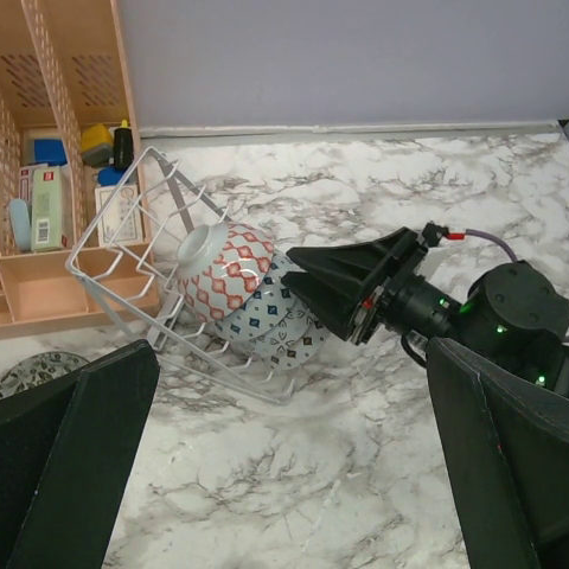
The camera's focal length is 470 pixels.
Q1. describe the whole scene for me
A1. A white wire rack sits tilted on a marble-look surface, holding a few patterned bowls, with a black robot gripper reaching in from the right right next to them. A peach-coloured organizer with small boxes and other items is at the upper left, and part of a dark patterned round dish shows at the left edge. The camera's own dark gripper fingers frame the bottom corners, and a plain grey wall runs along the back.

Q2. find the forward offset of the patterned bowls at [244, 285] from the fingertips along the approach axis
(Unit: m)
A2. The patterned bowls at [244, 285] are 0.209 m ahead.

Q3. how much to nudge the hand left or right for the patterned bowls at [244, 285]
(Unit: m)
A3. Roughly 0.057 m left.

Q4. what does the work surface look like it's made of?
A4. It looks like white marble with grey veins, or a marble-effect covering.

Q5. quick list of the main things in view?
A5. wire rack, patterned bowls, black robot arm and gripper, organizer with small boxes, patterned round dish

